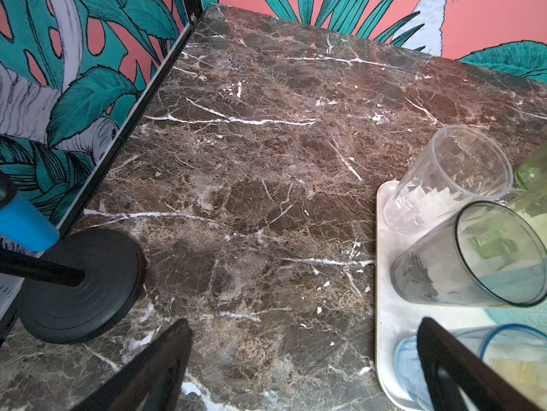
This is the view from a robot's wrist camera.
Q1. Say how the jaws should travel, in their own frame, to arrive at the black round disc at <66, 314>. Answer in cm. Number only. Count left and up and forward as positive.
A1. +24.2, -11.7, +9.8

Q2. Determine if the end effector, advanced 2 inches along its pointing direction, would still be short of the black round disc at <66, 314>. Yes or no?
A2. yes

